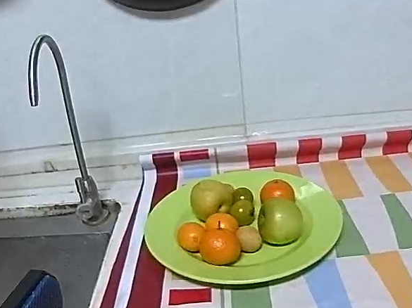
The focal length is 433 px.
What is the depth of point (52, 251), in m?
0.506
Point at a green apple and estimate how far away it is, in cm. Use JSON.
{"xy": [281, 219], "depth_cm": 43.6}
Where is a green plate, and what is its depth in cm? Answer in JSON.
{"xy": [314, 236], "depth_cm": 45.0}
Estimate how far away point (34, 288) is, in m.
0.095
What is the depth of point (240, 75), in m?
0.601
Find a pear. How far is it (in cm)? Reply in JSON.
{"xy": [212, 196], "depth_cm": 48.6}
